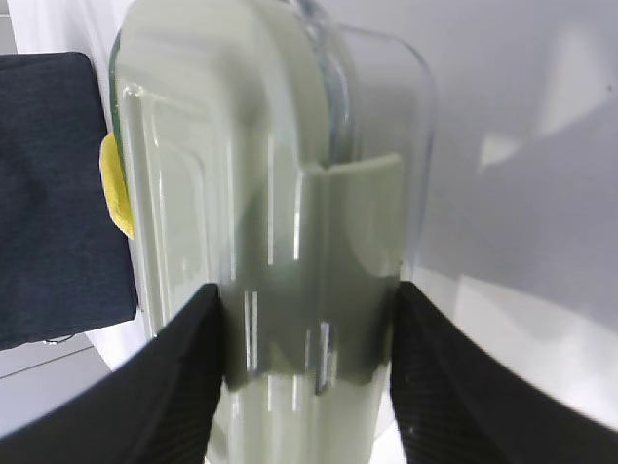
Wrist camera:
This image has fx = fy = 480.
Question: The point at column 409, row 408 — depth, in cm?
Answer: Looks like 9.9 cm.

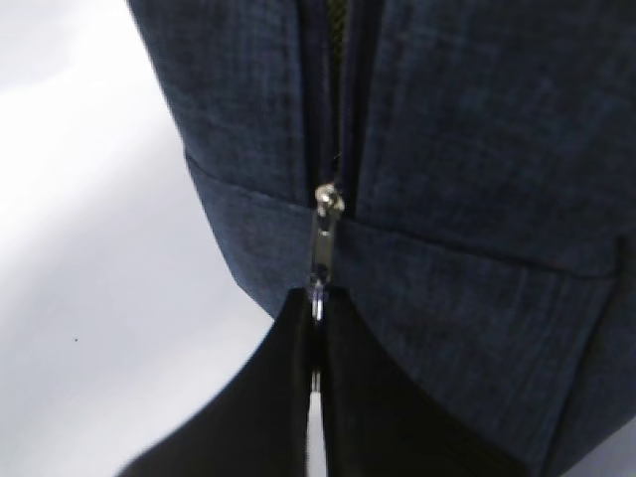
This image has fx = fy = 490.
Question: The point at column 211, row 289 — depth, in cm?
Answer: Looks like 20.2 cm.

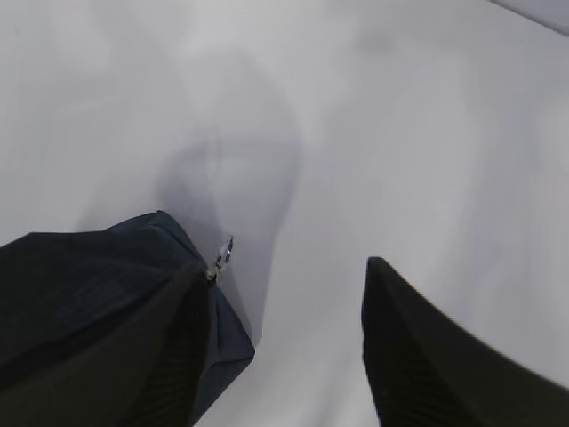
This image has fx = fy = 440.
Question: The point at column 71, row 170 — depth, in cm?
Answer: Looks like 36.5 cm.

